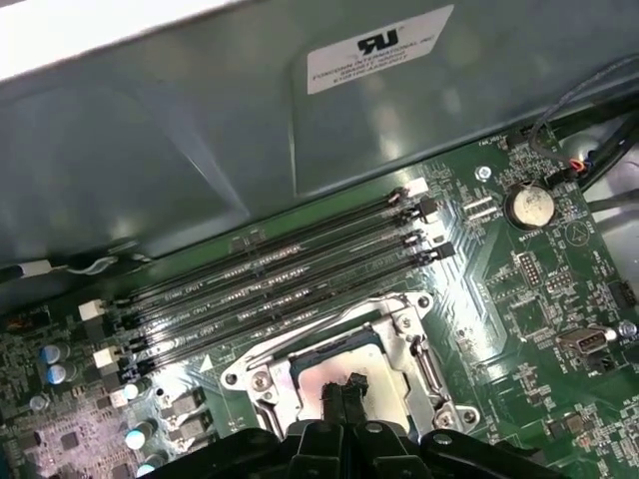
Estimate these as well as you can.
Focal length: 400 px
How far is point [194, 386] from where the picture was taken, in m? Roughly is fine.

0.18 m

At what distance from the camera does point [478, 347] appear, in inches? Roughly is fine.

7 in

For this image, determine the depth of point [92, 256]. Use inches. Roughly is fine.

6 in

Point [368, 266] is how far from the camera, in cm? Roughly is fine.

19 cm

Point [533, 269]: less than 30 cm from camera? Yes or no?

yes

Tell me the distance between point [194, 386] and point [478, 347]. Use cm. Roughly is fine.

13 cm

